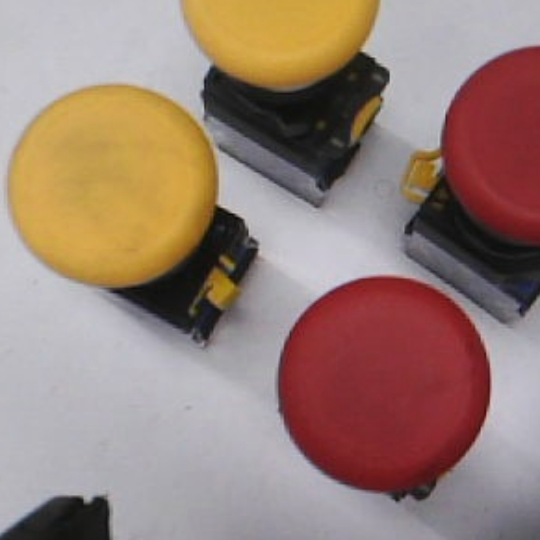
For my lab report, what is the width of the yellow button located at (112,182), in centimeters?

3.7 centimeters

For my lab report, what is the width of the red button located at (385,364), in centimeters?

3.7 centimeters

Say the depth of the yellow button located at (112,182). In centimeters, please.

16.6 centimeters

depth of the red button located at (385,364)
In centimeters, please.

16.1 centimeters

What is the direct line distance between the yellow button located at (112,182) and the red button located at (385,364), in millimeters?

60 millimeters

